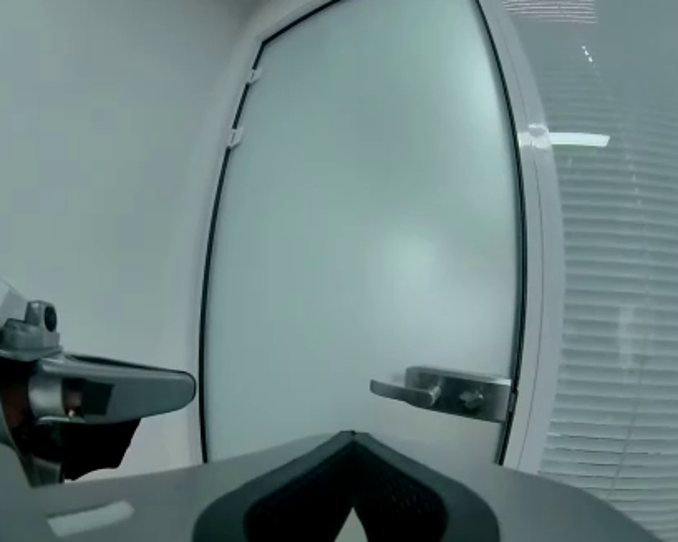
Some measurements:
Measure the straight-line distance from the spot at 440,252 to the spot at 242,310. [meters]
Answer:
Approximately 0.507 m
nearer the camera? the spot at 537,206 or the spot at 401,329
Answer:
The spot at 537,206
Using depth, how far is the spot at 401,329 from the spot at 537,206, in meters?
Answer:
Approximately 0.279 m
Compute the norm of the vector from the spot at 357,277 to the spot at 237,123. [meters]
Answer:
Approximately 0.814 m
